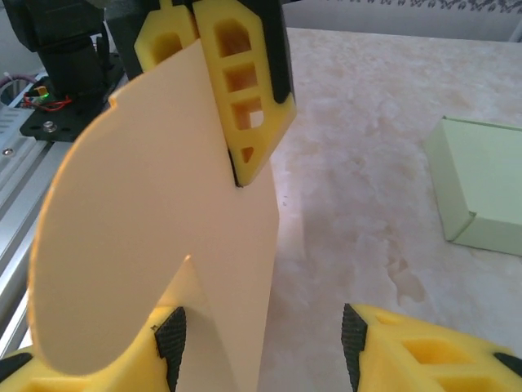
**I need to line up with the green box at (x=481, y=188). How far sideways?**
Probably 7.9 in to the right.

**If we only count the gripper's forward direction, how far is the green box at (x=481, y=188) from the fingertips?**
Something like 7.7 in.

